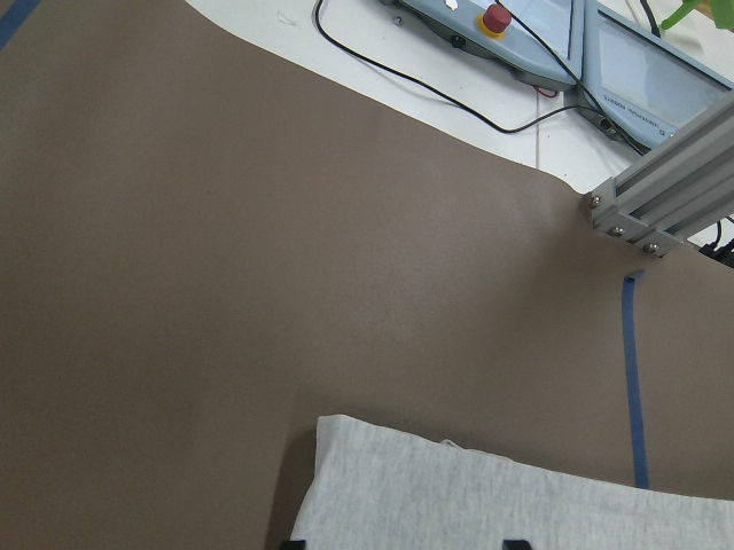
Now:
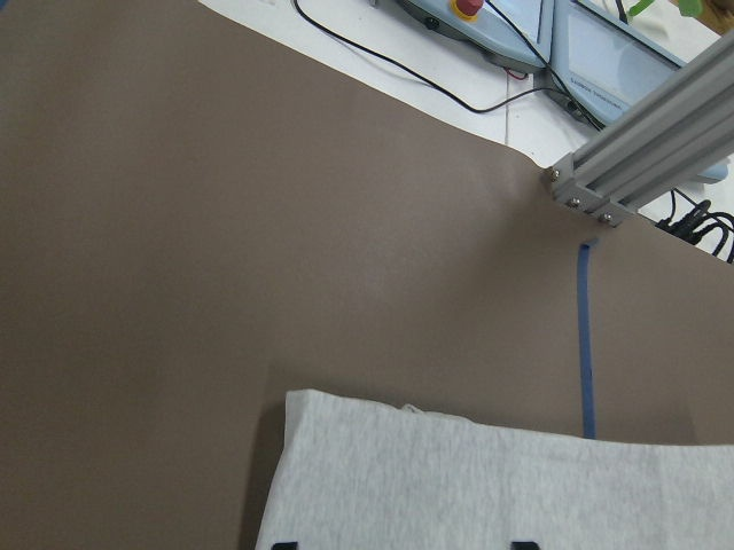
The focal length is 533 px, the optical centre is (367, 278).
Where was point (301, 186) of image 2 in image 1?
[323, 219]
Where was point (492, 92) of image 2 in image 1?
[521, 111]
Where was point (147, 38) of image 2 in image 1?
[162, 65]
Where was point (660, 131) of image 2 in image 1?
[714, 155]
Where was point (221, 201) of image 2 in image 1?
[239, 237]
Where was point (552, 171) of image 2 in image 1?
[591, 197]
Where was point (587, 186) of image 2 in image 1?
[631, 214]
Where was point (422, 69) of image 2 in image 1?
[448, 88]
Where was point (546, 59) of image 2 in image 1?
[577, 76]
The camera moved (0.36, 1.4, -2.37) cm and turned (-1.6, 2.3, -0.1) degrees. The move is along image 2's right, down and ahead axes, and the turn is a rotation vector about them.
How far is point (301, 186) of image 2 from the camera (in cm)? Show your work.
Same point in image 1: (323, 219)
Lens distortion: small
Without the rotation = (323, 219) rotated by (1.6, -2.3, 0.1) degrees = (301, 204)
Parallax in y = 204 - 186 = 18 px
Pixels from centre = 204 - 278 = -74 px
Depth = (focal length * move down - pixels from centre * move ahead) / parallax = (533 * 1.4 - (-74) * (-2.37)) / 18 = (746.2 - 175.38) / 18 = 570.82 / 18 = 31.7 cm
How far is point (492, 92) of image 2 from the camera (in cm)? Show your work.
Same point in image 1: (521, 111)
Lens distortion: small
Without the rotation = (521, 111) rotated by (1.6, -2.3, 0.1) degrees = (500, 97)
Parallax in x = 500 - 492 = 8 px, too small to triangulate
Depth by eye: about 62.2 cm
